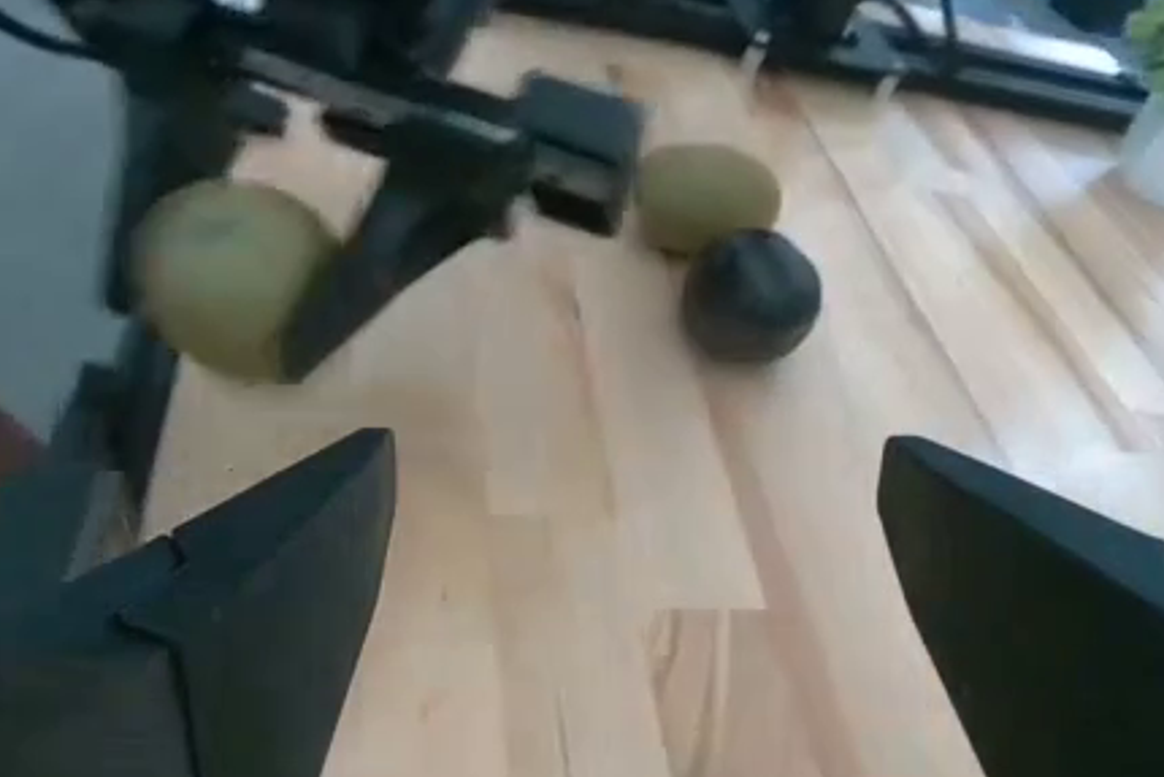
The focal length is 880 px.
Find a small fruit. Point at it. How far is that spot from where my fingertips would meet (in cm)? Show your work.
Where the fingertips would meet: pixel (659, 465), depth ≈ 10.9 cm
Small fruit: pixel (234, 242), depth ≈ 21.7 cm
Ahead = object depth − fingertip depth = 21.7 − 10.9 = 10.8 cm
Right of the fingertips ≈ -9.4 cm
Down from the fingertips ≈ -3.7 cm
Distance = √(ahead² + right² + down²) = √(10.8² + (-9.4)² + (-3.7)²) = 14.8 cm
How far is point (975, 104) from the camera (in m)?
0.667
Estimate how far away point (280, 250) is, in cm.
22.2
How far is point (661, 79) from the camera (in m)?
0.558
